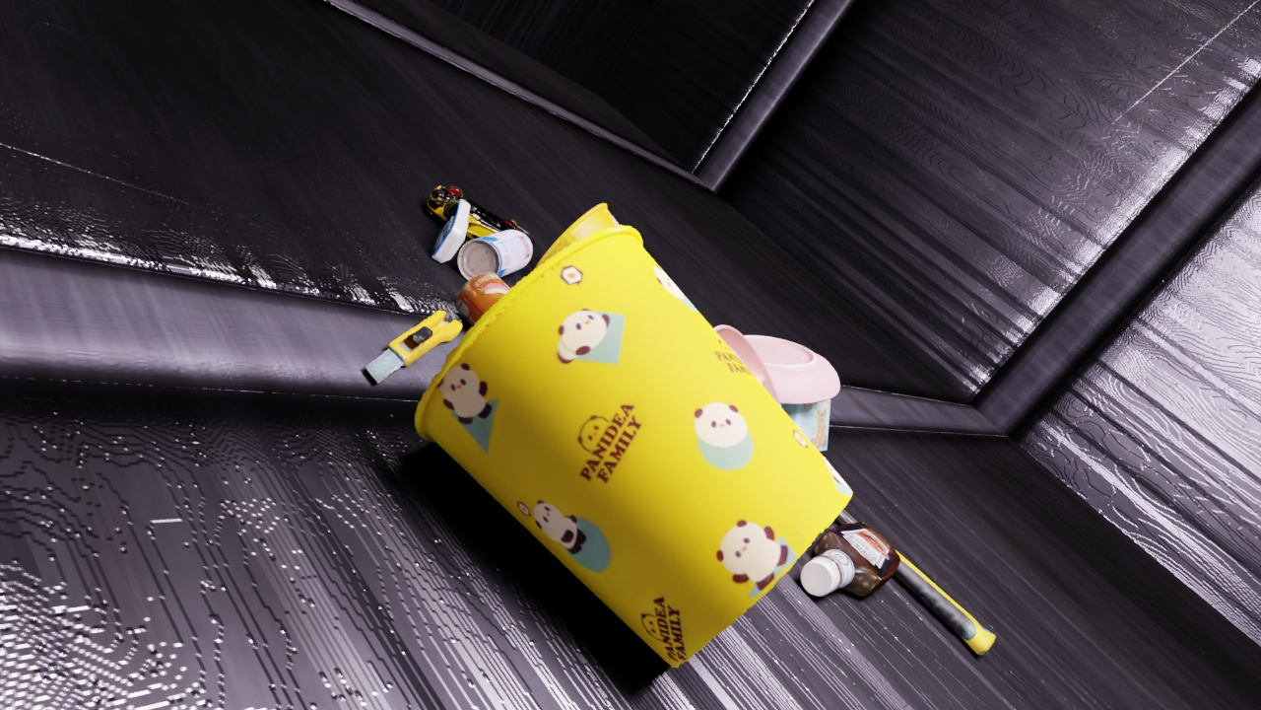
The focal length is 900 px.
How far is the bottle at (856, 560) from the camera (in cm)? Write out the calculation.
Endpoints: (804, 564), (900, 564)
True size ~ 10.5 cm
Size in pixels = 900 - 804 = 96 px
Distance from the camera = focal length * true size / size in pixels = 900 * 10.5 / 96 = 98.4 cm
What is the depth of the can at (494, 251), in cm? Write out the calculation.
Endpoints: (457, 266), (532, 245)
True size ~ 9.6 cm
Size in pixels = sqrt((532 - 457)**2 + (266 - 245)**2) = 78 px
Distance from the camera = focal length * true size / size in pixels = 900 * 9.6 / 78 = 110.8 cm
